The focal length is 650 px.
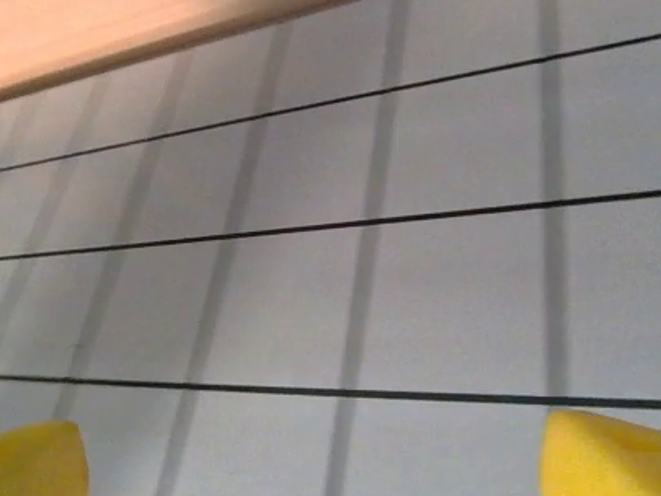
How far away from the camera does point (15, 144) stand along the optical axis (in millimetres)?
610

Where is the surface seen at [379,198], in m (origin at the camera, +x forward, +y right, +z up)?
(0.381, 0.028, 0.030)

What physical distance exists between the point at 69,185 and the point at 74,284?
0.110m

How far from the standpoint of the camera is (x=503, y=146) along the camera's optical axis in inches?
14.24

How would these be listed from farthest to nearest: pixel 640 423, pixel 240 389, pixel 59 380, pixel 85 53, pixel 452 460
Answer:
pixel 85 53 > pixel 59 380 > pixel 240 389 > pixel 452 460 > pixel 640 423

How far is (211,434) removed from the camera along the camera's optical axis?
0.352 meters

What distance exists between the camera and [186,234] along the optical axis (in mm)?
439

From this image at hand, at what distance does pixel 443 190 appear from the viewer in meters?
0.364

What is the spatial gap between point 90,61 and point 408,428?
0.497 meters

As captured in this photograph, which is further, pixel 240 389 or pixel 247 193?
pixel 247 193

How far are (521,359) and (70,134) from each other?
1.478 ft

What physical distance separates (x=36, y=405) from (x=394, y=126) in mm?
297

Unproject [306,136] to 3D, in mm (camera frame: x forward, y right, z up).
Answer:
(435, -17, 76)

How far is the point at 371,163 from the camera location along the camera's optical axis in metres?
0.397

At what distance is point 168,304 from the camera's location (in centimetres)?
41.4

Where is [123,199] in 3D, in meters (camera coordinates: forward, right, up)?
(0.490, -0.161, 0.037)

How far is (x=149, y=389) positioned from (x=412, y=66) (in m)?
0.264

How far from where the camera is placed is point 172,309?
411 millimetres

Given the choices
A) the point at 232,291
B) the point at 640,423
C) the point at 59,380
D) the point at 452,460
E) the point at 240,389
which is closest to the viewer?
the point at 640,423

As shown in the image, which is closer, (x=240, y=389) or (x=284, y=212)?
(x=240, y=389)

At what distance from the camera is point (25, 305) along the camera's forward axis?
0.479m

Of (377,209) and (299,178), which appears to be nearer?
(377,209)

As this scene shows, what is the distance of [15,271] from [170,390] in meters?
0.213
